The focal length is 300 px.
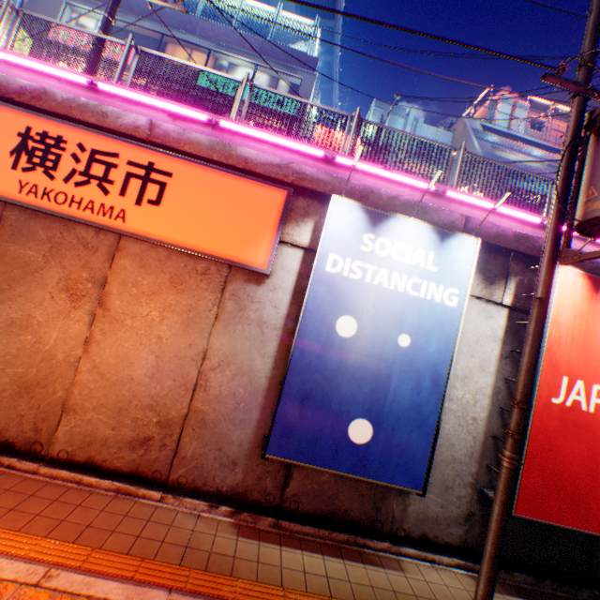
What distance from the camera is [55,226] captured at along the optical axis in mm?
5293

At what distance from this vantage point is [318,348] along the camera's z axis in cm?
487

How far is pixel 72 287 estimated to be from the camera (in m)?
5.25

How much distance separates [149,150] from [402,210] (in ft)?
15.6

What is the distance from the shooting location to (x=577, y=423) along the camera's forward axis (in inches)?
203

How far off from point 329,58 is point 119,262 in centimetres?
3533

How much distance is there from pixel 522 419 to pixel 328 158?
5589 millimetres

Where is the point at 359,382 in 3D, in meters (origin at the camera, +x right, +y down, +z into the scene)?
(0.97, 1.35, 4.88)

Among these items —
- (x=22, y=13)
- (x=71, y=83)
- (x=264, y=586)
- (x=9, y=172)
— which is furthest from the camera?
(x=22, y=13)

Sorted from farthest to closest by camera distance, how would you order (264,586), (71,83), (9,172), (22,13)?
(22,13)
(71,83)
(9,172)
(264,586)

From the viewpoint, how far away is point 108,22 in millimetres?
6996

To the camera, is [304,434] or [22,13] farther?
[22,13]

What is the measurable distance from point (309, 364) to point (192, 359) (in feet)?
6.95

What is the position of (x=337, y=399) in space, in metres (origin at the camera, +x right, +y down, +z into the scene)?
(0.60, 1.61, 4.83)

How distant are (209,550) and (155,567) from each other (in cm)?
76

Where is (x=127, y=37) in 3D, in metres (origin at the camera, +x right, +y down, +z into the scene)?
(-9.98, -15.20, 17.41)

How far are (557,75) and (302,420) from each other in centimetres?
673

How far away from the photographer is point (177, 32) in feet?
55.8

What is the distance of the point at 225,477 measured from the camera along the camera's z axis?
524 cm

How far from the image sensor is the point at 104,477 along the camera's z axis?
4.99m

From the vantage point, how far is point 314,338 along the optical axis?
4.87 m

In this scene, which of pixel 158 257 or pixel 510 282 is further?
pixel 510 282
